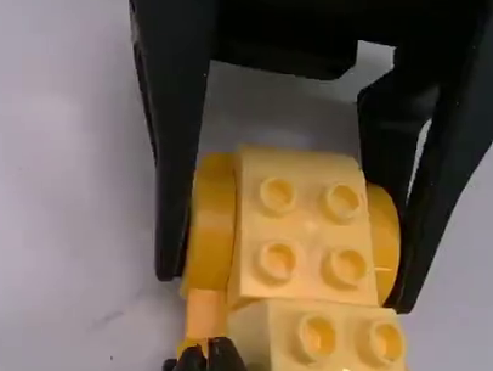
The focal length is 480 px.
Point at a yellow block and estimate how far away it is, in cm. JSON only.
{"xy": [302, 239], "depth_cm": 11.0}
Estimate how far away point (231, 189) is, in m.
0.117
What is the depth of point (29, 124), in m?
0.160
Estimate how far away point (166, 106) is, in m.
0.105
